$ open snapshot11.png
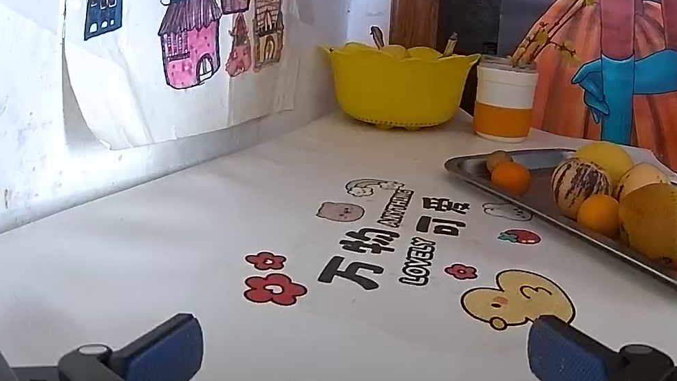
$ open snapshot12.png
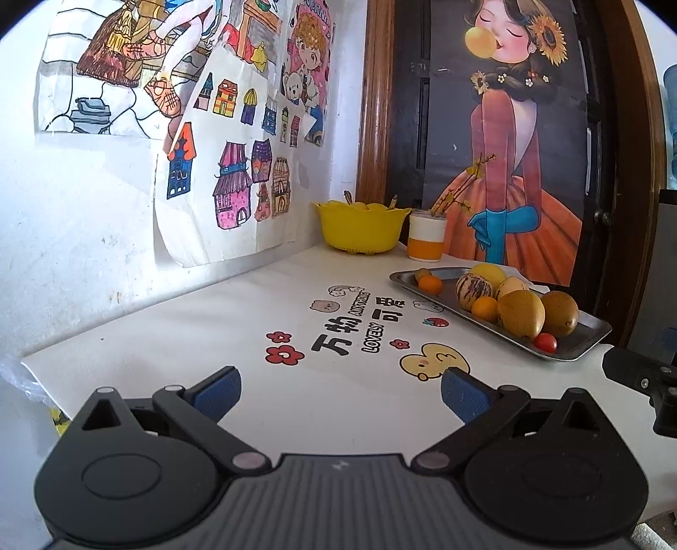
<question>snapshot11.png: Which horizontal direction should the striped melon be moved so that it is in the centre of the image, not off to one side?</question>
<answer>left</answer>
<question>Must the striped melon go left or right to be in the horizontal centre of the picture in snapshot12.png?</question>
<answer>left</answer>
